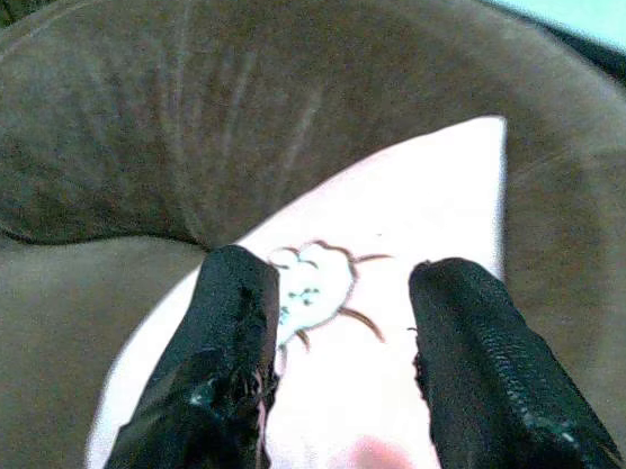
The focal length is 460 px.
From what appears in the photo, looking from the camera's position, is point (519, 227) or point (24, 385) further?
point (24, 385)

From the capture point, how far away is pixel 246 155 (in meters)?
0.517

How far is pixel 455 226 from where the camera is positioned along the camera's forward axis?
0.790 ft

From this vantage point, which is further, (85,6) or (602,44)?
(85,6)

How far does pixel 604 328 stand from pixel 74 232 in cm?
64.0

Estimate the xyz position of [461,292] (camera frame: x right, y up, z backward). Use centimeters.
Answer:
(2.6, -1.0, -7.9)

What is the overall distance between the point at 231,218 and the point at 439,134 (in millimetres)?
318

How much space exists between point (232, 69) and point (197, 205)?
7.22 inches

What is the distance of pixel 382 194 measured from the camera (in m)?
0.269

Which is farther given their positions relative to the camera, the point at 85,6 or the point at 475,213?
the point at 85,6

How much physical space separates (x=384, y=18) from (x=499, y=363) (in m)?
0.419

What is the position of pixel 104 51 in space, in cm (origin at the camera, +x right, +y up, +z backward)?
(-25.2, 22.1, -54.3)

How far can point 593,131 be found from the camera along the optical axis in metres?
0.301

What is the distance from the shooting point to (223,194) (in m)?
0.558

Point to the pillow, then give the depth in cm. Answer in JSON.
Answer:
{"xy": [365, 247], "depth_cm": 23.0}

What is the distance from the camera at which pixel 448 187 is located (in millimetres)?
264

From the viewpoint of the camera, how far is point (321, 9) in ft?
1.491

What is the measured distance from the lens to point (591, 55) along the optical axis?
1.247 feet
